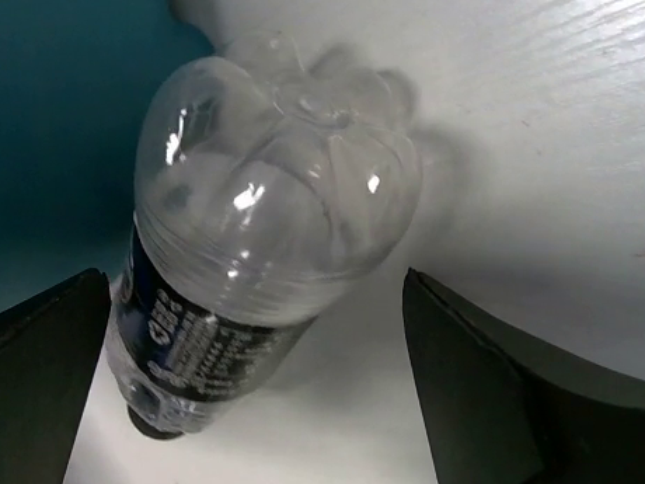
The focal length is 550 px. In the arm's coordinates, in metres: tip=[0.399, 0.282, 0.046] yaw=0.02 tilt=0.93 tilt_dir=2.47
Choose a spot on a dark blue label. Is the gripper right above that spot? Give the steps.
Dark blue label: pixel (202, 345)
Going straight down, the gripper lands at: (256, 285)
Error right in the picture ≈ 0.007 m, after correcting for the viewing angle (in raw pixels, the point is left of the landing spot)
Error up in the picture ≈ -0.005 m
Picture right, in the arm's axes = (cos(yaw), sin(yaw)) = (cos(0.02), sin(0.02)) = (1.000, 0.020)
Picture up, in the arm's axes = (-sin(yaw), cos(yaw)) = (-0.020, 1.000)
Move = error right · picture right + error up · picture up = 0.007 · (1.000, 0.020) + (-0.005) · (-0.020, 1.000) = (0.007, -0.005) m
Goal = tip + move = (0.399, 0.282) + (0.007, -0.005) = (0.406, 0.277) m
Distance to move = √(0.007² + (-0.005)²) = 0.009 m
Lined up (within 0.02 m)? 0.009 < 0.02, so yes
